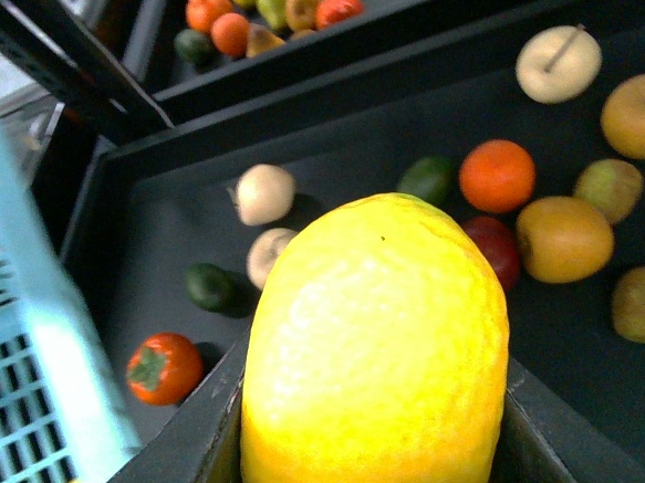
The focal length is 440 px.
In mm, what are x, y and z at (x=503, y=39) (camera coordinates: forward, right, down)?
(583, 241, -269)

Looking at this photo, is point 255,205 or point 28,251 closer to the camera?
point 28,251

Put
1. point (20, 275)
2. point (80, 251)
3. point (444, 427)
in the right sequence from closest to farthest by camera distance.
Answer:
point (444, 427), point (20, 275), point (80, 251)

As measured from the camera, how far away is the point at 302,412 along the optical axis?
65 millimetres

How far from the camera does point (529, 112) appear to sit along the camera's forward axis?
1.852ft

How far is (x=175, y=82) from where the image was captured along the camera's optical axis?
943mm

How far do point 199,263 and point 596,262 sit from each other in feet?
1.538

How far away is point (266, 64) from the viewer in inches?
29.60

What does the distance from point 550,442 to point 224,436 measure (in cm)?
4.8

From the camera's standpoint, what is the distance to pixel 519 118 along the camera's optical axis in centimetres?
56.5

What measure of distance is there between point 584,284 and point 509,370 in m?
0.433

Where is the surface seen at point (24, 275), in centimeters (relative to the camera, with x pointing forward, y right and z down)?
(17.4, -11.9, 1.4)

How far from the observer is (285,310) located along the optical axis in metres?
0.071

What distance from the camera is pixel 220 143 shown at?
29.14 inches

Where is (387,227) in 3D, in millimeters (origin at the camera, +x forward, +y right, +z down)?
(74, 11, -2)

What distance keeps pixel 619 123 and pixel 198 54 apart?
77.7cm

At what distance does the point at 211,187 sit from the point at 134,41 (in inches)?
18.60

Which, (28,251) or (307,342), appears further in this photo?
(28,251)

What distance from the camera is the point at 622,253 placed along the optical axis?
1.452ft

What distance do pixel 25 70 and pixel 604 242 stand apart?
76.9 cm

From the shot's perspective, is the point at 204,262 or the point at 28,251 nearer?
the point at 28,251

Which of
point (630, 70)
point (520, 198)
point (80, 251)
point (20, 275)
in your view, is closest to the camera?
point (20, 275)

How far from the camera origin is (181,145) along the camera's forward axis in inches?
29.44
